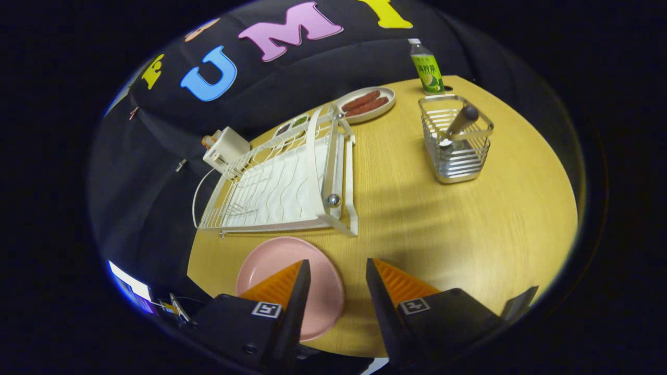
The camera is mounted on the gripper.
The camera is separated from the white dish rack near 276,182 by 0.40 m.
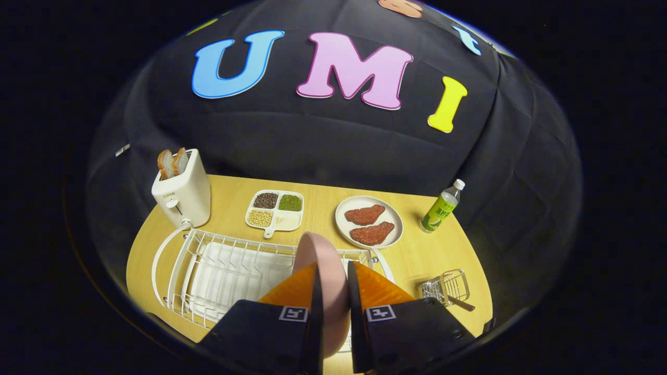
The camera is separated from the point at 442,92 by 0.45 m.
